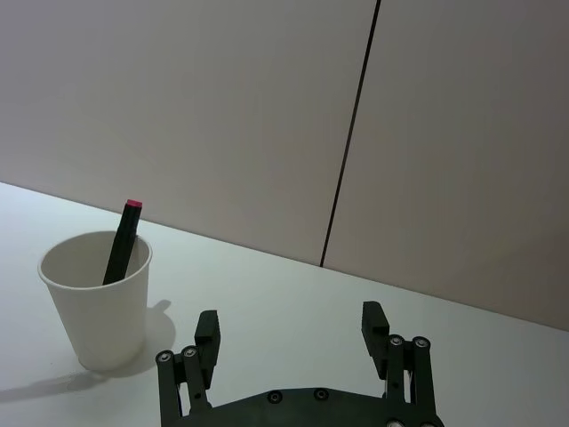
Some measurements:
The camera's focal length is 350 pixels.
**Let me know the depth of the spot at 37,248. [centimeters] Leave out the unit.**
48.4

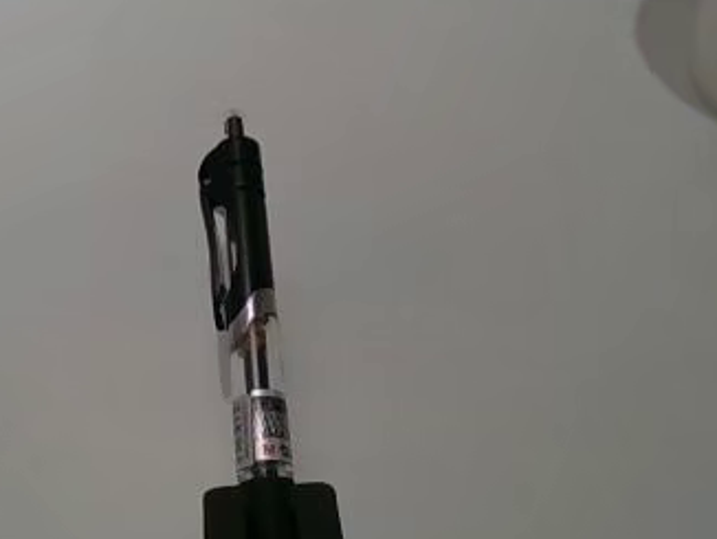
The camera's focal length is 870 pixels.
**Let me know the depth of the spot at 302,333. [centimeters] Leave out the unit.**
24.1

